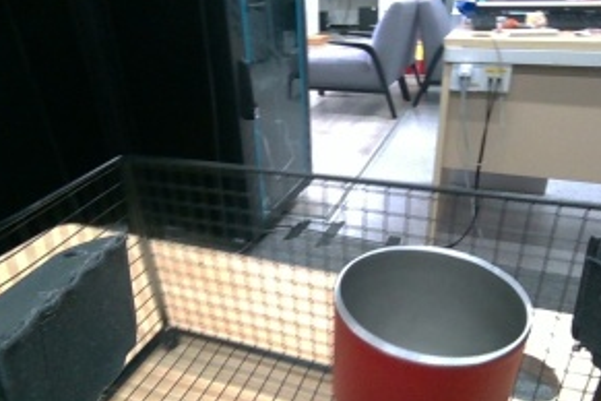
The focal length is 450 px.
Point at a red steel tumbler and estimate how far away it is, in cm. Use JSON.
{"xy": [428, 360], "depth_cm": 16.5}
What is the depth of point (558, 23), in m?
1.455
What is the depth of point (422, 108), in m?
3.171
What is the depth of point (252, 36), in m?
1.477
